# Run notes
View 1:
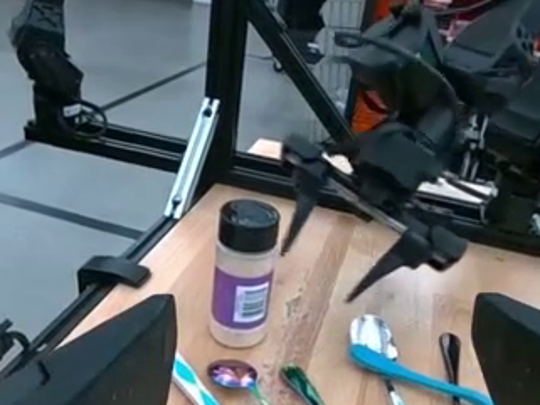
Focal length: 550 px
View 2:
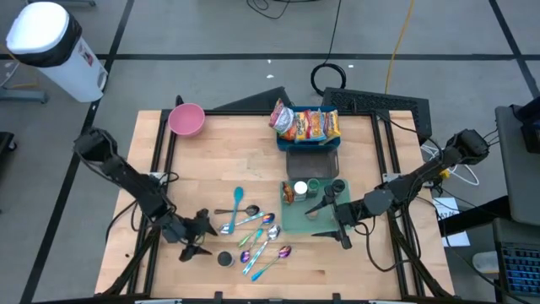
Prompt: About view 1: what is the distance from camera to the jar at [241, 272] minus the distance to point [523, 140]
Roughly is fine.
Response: Something like -17 centimetres.

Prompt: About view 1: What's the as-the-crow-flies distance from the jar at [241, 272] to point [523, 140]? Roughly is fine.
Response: approx 35 centimetres

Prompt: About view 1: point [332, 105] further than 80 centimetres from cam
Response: No.

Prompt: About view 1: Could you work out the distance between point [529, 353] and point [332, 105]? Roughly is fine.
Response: Around 56 centimetres.

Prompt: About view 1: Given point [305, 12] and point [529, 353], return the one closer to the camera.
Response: Point [529, 353] sits closer.

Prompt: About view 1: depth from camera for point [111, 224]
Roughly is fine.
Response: Maybe 216 centimetres.

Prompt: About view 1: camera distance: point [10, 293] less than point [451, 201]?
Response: No.

